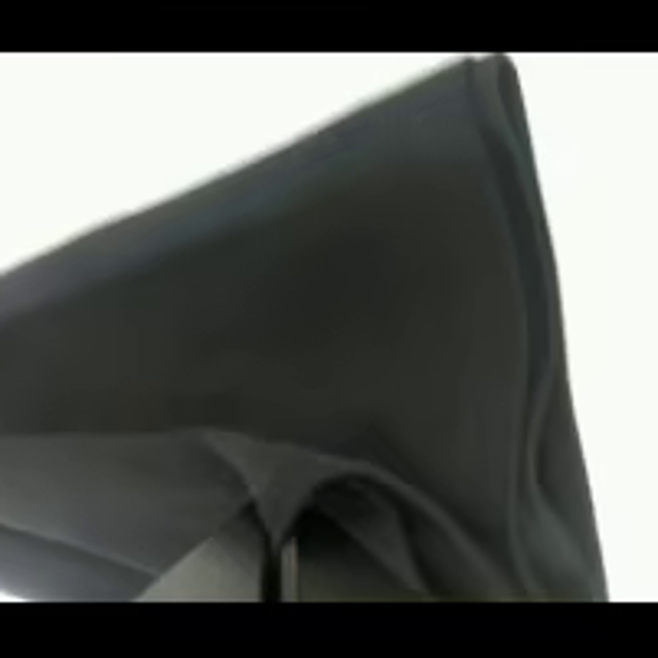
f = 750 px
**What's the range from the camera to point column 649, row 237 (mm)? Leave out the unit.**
188

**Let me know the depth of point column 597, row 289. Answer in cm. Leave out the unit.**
19.7

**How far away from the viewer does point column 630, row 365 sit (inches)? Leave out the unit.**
7.7

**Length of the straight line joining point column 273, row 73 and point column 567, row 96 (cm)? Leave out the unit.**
9.3

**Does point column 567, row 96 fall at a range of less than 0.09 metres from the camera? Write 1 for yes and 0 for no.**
0

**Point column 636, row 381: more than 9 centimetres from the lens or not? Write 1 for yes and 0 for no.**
1

